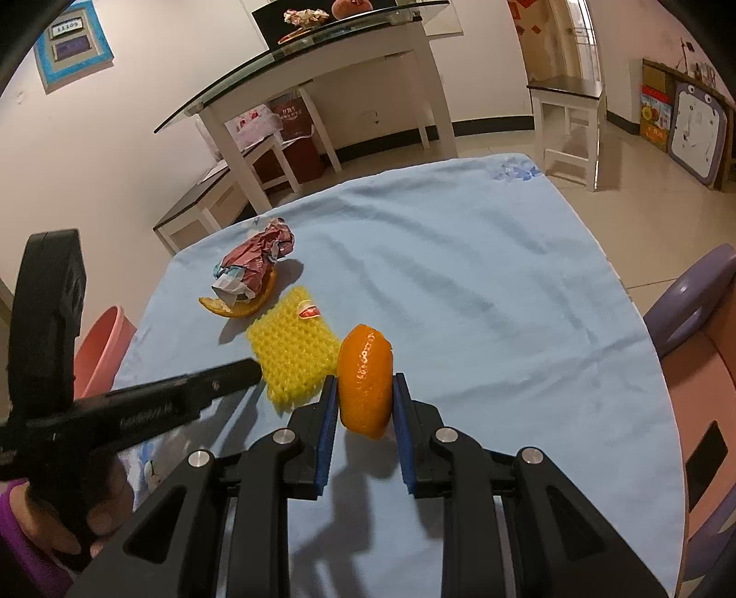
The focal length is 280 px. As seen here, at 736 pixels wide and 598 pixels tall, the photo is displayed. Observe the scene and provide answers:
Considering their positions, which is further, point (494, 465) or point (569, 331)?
point (569, 331)

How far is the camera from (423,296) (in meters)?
0.180

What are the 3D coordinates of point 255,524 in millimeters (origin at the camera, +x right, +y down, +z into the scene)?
(-24, 46, 45)

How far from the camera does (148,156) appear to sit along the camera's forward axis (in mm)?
870

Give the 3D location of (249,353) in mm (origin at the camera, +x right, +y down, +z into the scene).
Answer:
(-90, 32, 206)

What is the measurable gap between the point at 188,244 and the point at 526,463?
142.8 centimetres

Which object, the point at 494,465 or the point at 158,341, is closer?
the point at 494,465

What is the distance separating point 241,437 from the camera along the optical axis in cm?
15.8

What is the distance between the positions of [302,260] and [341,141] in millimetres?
1813

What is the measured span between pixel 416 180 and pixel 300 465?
0.873ft

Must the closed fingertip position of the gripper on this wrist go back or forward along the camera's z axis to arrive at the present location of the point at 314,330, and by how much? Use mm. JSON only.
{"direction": "forward", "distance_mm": 49}

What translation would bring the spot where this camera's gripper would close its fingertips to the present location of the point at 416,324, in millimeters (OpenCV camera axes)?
(29, -29, 39)

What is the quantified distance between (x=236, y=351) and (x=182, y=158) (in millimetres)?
1477

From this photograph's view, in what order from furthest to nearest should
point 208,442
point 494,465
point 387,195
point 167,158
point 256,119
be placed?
point 256,119 > point 167,158 > point 387,195 > point 208,442 > point 494,465

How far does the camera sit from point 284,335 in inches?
7.22

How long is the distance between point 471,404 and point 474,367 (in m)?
0.020

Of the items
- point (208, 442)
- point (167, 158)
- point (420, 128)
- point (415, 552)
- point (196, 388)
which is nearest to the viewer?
point (415, 552)

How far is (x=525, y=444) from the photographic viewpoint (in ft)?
0.336

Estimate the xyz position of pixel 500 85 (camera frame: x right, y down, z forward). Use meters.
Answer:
(0.881, -1.480, 1.246)

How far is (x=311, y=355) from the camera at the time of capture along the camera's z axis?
0.549 feet

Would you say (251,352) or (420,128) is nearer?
(251,352)

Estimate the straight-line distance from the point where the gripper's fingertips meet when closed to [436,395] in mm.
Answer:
36

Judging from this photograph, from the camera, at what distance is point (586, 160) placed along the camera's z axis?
0.808m

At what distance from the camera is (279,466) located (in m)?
0.066

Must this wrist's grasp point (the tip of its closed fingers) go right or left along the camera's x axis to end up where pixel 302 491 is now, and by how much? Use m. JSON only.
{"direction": "left", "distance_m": 0.018}

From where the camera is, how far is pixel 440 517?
9.6cm

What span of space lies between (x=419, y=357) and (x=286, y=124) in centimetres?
184.5
